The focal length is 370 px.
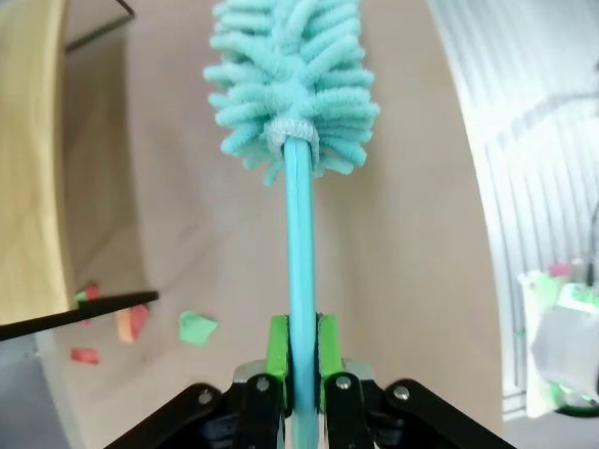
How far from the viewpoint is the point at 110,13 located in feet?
1.505

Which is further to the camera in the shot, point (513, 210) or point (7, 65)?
point (513, 210)

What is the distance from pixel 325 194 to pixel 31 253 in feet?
1.000

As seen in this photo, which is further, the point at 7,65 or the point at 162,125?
the point at 162,125

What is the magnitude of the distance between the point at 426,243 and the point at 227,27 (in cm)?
31.7

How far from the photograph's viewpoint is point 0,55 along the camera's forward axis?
0.297 m

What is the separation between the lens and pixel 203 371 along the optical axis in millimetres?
412

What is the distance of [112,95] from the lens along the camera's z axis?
1.473ft

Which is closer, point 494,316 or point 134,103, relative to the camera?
point 494,316

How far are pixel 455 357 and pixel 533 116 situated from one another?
403 millimetres

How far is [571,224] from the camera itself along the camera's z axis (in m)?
0.483

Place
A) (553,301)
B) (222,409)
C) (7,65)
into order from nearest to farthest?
1. (222,409)
2. (7,65)
3. (553,301)

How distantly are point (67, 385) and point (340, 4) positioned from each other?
0.580 metres

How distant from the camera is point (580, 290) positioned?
446 mm

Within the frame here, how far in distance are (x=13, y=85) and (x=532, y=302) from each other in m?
0.733

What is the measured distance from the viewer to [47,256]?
27.0cm

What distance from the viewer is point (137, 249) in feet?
1.415

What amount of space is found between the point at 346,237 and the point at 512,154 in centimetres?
32.5

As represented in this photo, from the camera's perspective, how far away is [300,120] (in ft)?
0.408

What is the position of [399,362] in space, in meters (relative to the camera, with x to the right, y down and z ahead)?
(0.111, 0.152, 0.382)

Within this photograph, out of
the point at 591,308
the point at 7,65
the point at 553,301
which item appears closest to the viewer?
the point at 7,65

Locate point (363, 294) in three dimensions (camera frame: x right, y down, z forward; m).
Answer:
(0.069, 0.075, 0.391)

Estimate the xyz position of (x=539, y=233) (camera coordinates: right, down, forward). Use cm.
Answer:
(37.2, 1.3, 49.3)
